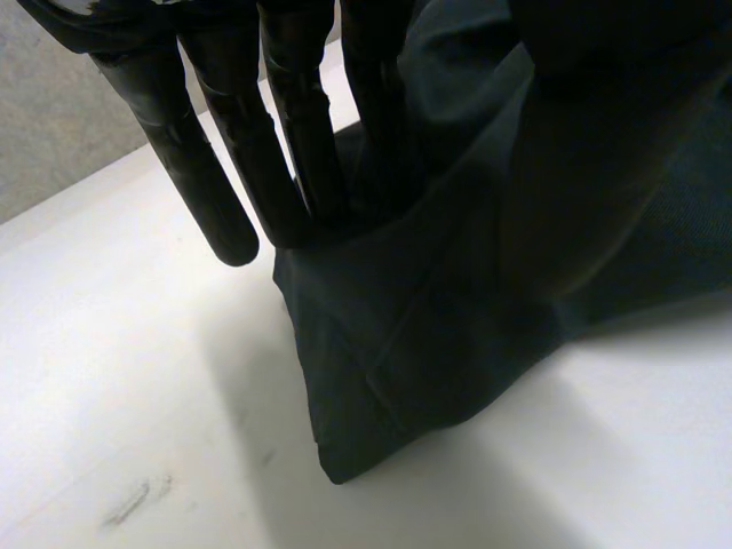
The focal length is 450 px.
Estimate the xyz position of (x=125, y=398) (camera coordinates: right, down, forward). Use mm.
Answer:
(-109, 55, 202)

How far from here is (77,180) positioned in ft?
1.940

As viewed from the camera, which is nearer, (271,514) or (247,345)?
(271,514)

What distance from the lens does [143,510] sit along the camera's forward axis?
15.3cm

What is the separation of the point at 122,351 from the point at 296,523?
148 millimetres

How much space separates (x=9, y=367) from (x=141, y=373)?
112mm

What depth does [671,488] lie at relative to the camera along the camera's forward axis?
11.4 cm

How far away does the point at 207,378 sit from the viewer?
0.638 feet

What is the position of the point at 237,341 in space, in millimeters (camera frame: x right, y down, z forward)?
(-60, 29, 207)

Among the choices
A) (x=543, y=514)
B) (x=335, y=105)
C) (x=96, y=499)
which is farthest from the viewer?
(x=335, y=105)

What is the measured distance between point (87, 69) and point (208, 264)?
17.97 inches

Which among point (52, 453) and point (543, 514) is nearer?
point (543, 514)

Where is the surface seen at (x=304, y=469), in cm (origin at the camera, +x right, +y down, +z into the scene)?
(-2.0, 6.2, 14.6)

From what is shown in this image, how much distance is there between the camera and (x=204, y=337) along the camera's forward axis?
21.7cm

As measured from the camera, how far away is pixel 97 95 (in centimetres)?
57.1

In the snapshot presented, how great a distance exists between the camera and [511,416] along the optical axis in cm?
14.1

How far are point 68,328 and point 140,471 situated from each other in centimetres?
14.8

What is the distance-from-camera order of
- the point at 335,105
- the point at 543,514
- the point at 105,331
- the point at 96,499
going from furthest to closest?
the point at 335,105, the point at 105,331, the point at 96,499, the point at 543,514

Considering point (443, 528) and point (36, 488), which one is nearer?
point (443, 528)

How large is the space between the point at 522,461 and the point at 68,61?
663mm

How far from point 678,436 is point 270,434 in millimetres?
127

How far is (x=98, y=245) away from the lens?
0.367 metres

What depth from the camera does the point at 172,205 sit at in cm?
37.8
